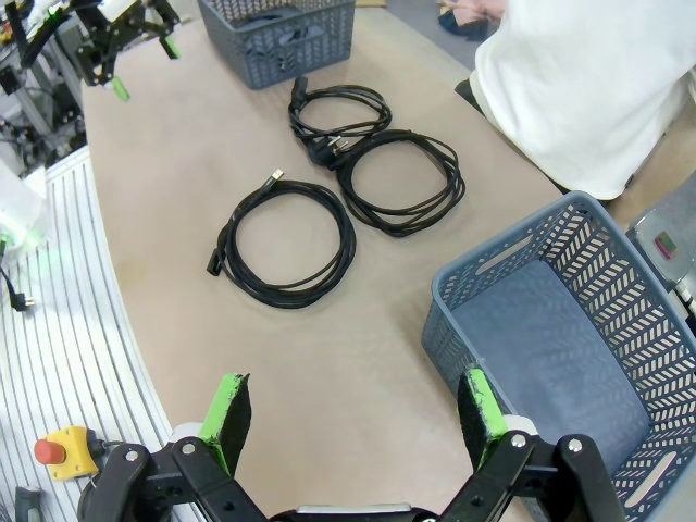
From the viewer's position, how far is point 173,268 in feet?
1.512

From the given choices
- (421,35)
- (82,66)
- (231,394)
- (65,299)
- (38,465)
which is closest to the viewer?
(231,394)

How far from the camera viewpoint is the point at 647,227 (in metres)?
1.062

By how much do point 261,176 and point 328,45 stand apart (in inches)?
11.16

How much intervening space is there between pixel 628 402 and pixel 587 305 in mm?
136

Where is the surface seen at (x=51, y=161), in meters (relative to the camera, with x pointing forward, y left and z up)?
(1.706, 1.667, 0.606)

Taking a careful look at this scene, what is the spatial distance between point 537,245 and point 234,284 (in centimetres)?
35.6

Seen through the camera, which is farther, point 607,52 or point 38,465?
point 38,465

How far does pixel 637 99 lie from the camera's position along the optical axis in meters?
0.386

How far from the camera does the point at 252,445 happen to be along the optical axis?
368 mm

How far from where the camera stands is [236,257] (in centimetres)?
45.6

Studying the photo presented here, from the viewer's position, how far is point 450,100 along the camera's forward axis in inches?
23.84

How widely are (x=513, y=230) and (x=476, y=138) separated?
0.284 m

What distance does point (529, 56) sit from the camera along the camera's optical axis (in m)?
0.459

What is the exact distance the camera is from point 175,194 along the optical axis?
20.23 inches

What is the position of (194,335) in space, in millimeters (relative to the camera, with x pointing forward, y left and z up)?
(422, 176, -76)

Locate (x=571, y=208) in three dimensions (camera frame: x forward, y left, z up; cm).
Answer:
(37.3, -24.0, 6.5)

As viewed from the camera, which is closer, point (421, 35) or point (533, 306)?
point (533, 306)

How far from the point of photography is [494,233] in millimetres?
486

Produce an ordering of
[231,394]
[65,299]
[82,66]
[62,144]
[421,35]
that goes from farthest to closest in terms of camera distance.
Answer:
[421,35], [62,144], [65,299], [82,66], [231,394]

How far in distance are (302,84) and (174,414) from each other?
1.630 ft

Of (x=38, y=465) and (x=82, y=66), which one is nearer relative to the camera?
(x=82, y=66)

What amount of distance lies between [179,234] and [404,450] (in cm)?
37.8
